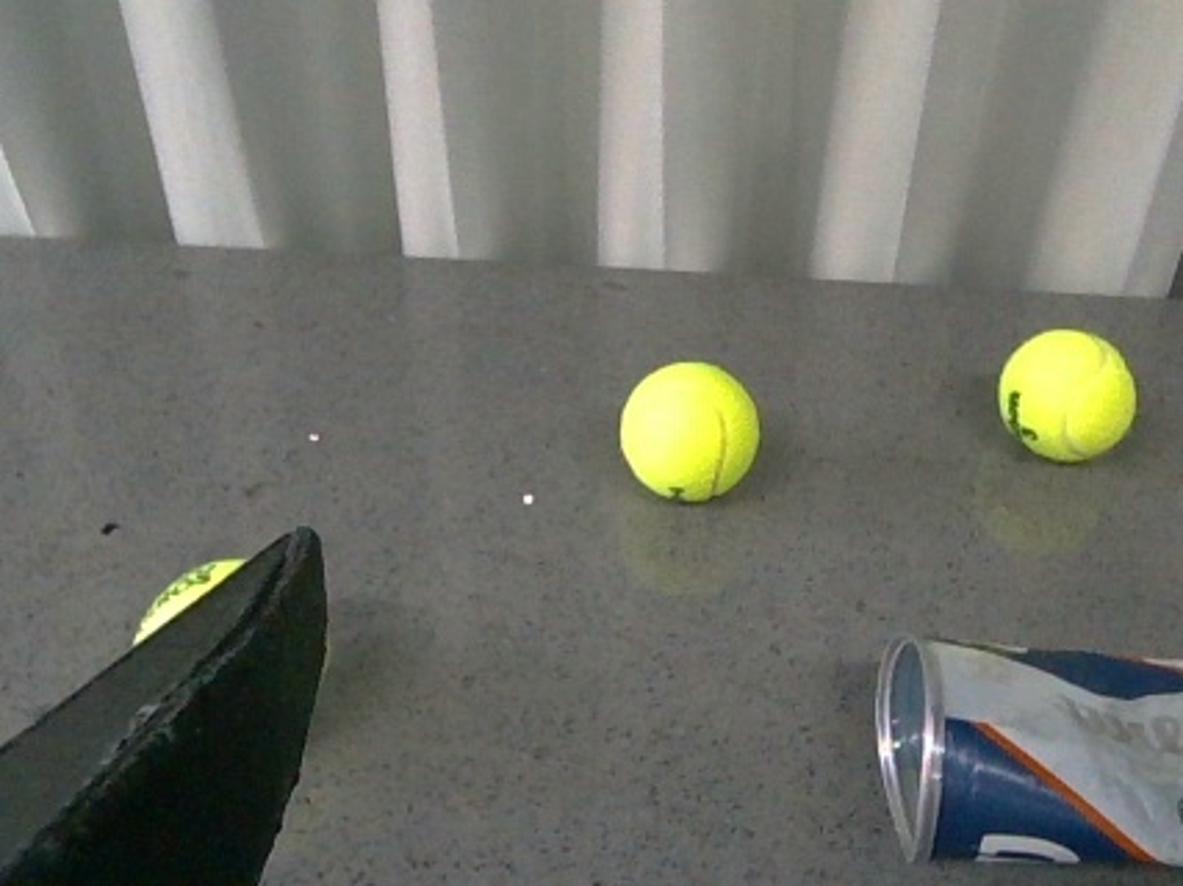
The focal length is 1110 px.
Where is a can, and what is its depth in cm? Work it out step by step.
Location: (1015, 751)
Edge pixels: (1086, 861), (1095, 654)
Size in the image = sqrt((1095 - 1086)^2 + (861 - 654)^2) = 207 px
Real size: about 6.9 cm
Depth = focal length * real size / size in the image = 1110 * 6.9 / 207 = 37.0 cm
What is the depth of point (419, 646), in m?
0.457
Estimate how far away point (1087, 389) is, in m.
0.558
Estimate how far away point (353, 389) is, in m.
0.620
